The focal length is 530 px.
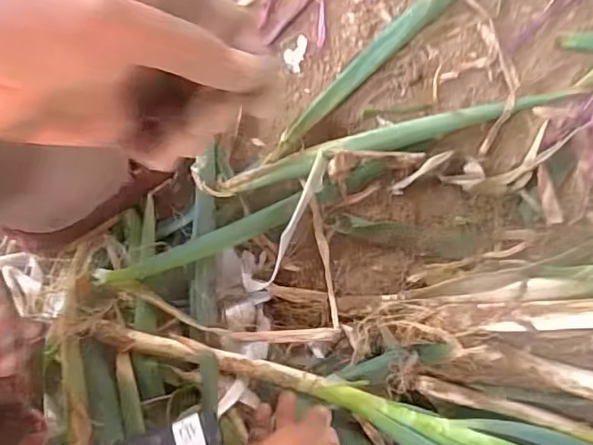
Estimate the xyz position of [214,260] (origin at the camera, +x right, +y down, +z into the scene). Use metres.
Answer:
(-0.094, 0.043, 0.598)

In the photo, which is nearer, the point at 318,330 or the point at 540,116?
the point at 318,330

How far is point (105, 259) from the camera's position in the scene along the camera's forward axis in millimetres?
588

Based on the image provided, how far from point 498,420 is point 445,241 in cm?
20.6

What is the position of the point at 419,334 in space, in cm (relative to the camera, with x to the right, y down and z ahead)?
(13.8, 12.6, 61.8)

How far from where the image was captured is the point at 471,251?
0.668m

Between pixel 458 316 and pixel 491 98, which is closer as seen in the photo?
pixel 458 316

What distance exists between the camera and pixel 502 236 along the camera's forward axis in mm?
671

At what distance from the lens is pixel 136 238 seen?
620mm

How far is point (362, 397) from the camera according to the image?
0.576 meters

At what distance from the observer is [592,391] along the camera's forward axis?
611 mm

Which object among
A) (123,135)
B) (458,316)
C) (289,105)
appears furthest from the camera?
(289,105)

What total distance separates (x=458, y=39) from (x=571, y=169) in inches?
8.48

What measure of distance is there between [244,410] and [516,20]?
1.913 ft

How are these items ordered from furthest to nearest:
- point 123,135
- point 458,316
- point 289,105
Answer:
point 289,105, point 458,316, point 123,135

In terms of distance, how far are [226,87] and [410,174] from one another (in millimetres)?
494

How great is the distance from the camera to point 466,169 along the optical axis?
0.668m

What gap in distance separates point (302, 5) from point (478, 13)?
22.5 cm

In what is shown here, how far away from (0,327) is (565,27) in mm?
731

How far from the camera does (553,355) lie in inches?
24.51

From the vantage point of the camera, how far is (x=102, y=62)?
17.8 cm

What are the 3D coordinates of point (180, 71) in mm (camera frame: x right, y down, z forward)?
(-43, -56, 191)

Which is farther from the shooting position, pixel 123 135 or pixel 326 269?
pixel 326 269
